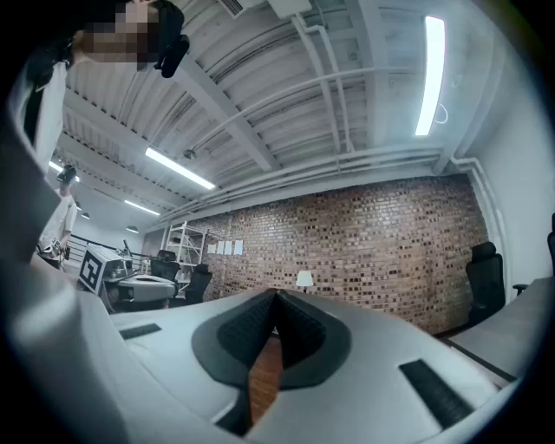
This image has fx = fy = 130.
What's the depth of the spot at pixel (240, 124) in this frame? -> 1313 mm
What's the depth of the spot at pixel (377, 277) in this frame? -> 1328 mm
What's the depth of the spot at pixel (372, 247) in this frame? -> 1472 mm
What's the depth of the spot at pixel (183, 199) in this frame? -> 3346 mm
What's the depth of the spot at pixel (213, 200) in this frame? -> 2718 mm
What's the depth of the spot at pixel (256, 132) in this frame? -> 1595 mm
